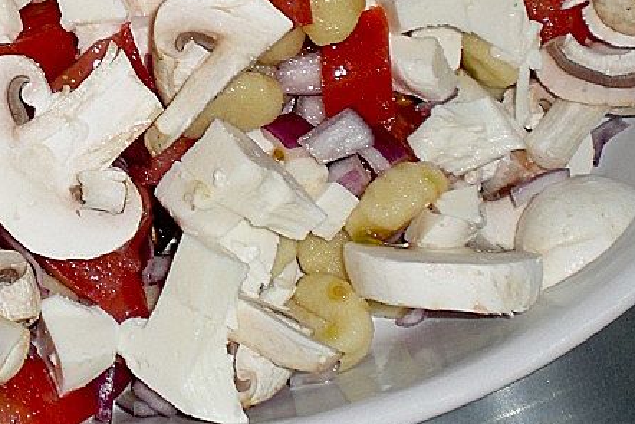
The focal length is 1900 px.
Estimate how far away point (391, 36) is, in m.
0.441
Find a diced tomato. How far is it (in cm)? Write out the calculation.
Location: (111, 272)
Edge pixels: (78, 295), (151, 242)
Span in pixels = sqrt((151 - 78)^2 + (295 - 242)^2) = 90 px
True span ≈ 2.0 cm
Distance = focal length * true span / span in pixels = 1900 * 2.0 / 90 = 42.2 cm
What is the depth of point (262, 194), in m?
0.416
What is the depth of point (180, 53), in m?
0.432
